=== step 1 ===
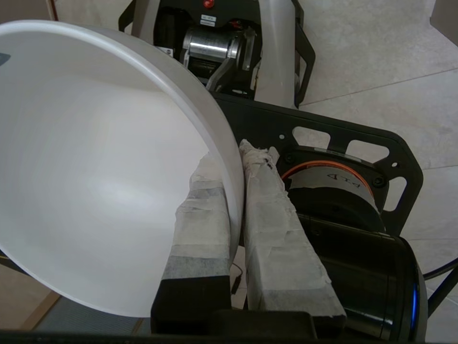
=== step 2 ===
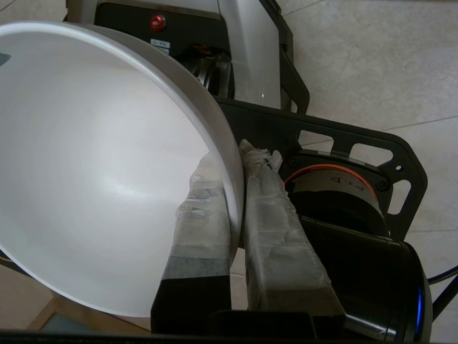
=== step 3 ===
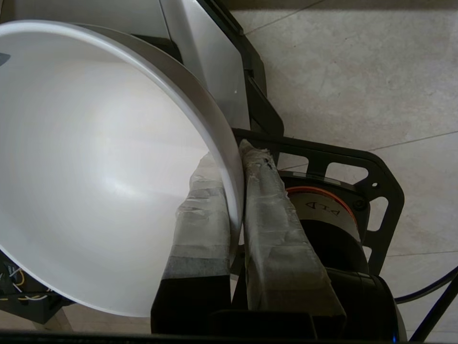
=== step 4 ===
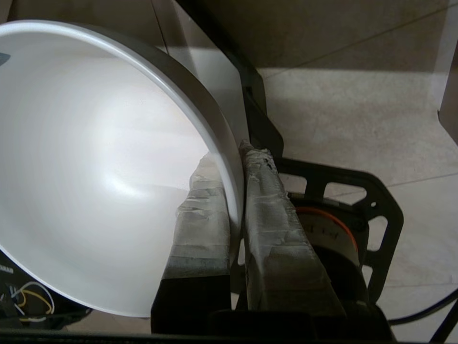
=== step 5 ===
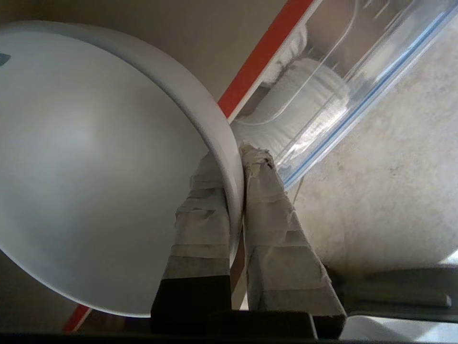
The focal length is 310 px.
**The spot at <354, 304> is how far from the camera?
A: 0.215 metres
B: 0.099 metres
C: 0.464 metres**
C: 0.464 metres

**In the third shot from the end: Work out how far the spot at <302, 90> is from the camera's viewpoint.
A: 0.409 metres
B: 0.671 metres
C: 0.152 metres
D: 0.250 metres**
B: 0.671 metres

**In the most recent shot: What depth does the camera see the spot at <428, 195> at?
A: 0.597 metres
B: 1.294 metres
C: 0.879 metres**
A: 0.597 metres

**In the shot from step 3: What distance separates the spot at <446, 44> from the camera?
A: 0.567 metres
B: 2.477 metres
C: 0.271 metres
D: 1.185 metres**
A: 0.567 metres

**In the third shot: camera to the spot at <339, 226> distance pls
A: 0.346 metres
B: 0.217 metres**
B: 0.217 metres

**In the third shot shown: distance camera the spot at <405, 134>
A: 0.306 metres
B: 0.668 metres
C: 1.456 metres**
B: 0.668 metres

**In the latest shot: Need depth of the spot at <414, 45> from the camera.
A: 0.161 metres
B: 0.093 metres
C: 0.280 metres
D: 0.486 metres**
C: 0.280 metres

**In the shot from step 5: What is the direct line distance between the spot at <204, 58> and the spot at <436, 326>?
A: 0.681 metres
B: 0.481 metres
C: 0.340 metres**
B: 0.481 metres

